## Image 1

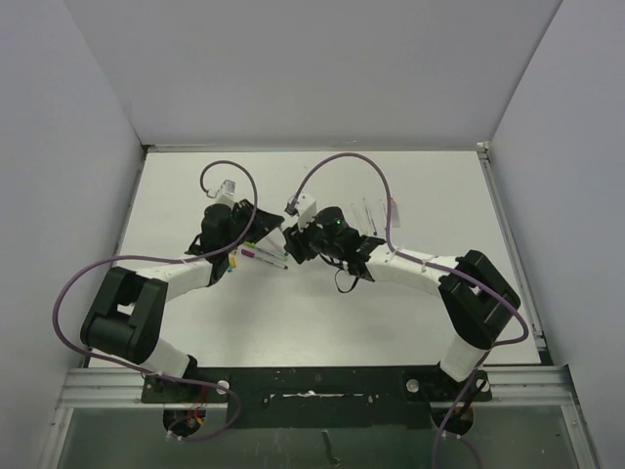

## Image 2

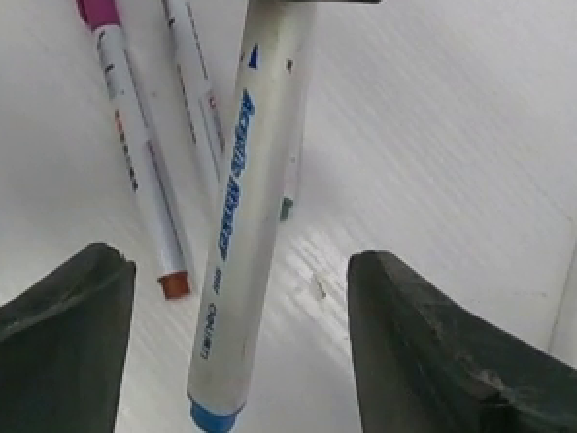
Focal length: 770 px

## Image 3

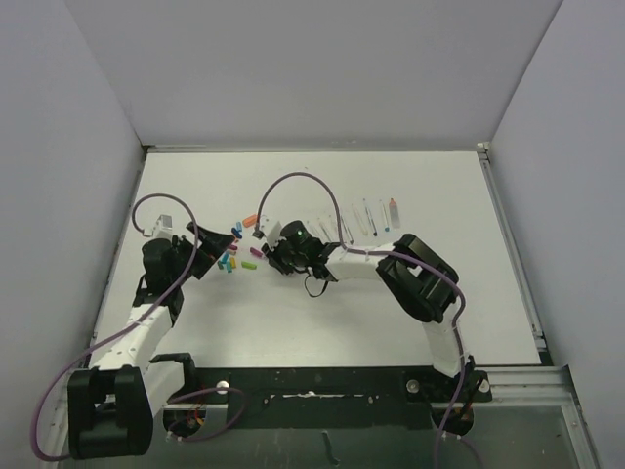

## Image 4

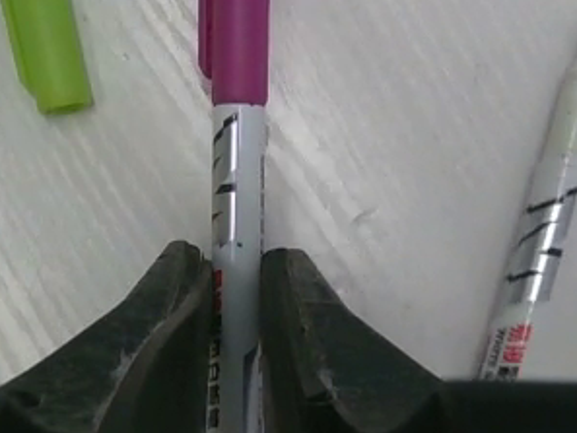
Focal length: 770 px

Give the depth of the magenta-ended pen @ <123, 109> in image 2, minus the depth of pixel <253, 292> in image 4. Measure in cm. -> 11.5 centimeters.
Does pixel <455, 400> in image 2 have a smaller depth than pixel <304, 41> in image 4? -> Yes.
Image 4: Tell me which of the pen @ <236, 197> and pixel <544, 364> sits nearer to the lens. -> The pen @ <236, 197>.
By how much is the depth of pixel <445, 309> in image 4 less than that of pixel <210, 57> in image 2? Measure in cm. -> 11.0 centimeters.
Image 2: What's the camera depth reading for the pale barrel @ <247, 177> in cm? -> 14.6 centimeters.
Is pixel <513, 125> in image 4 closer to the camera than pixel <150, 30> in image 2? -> Yes.
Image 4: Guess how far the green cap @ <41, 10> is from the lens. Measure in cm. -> 14.9 centimeters.
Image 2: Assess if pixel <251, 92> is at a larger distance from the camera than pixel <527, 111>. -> No.
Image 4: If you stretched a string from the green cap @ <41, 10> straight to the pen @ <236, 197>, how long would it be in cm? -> 5.5 centimeters.
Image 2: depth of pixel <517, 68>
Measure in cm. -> 27.4 centimeters.
